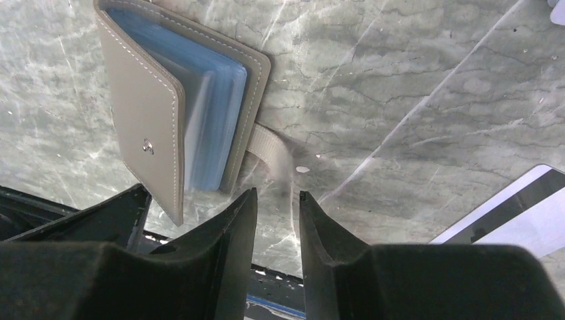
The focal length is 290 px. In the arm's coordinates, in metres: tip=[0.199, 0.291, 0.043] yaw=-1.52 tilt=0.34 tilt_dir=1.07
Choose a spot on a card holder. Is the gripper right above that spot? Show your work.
Card holder: at (183, 125)
Going straight down, the gripper lands at: (294, 155)
Error right in the picture ≈ -0.032 m
Error up in the picture ≈ 0.048 m
Picture right, in the arm's axes = (cos(yaw), sin(yaw)) = (cos(-1.52), sin(-1.52)) = (0.051, -0.999)
Picture up, in the arm's axes = (-sin(yaw), cos(yaw)) = (0.999, 0.051)
Move = error right · picture right + error up · picture up = -0.032 · (0.051, -0.999) + 0.048 · (0.999, 0.051) = (0.046, 0.034) m
New position = tip + move = (0.199, 0.291) + (0.046, 0.034) = (0.245, 0.325) m
Distance to move = √(0.046² + 0.034²) = 0.057 m
Lined up (within 0.02 m)? 0.057 ≥ 0.02, so no
